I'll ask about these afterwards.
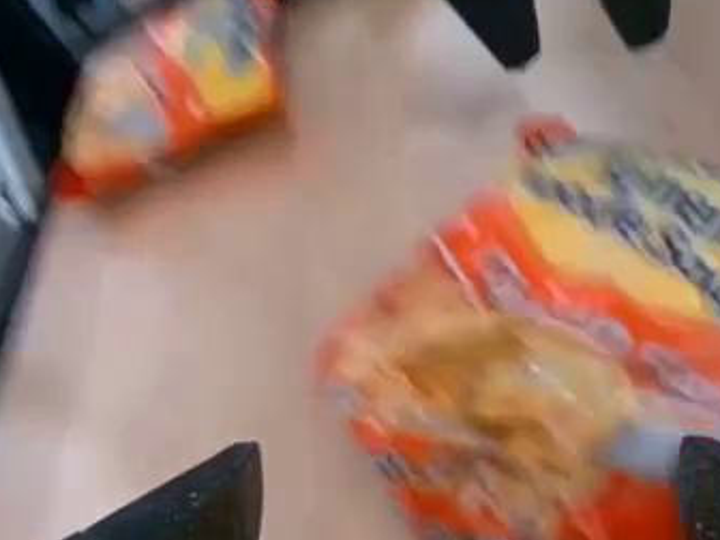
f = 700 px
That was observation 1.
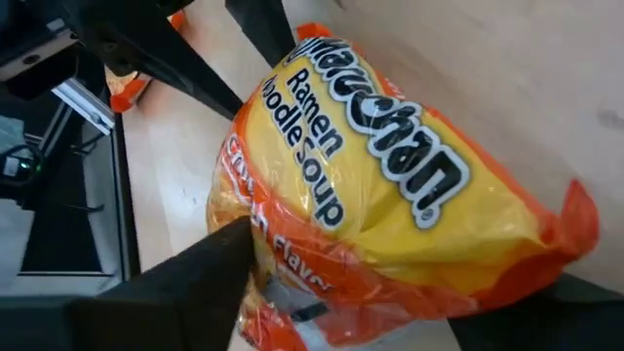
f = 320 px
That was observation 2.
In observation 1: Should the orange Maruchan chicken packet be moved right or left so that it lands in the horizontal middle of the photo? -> Right
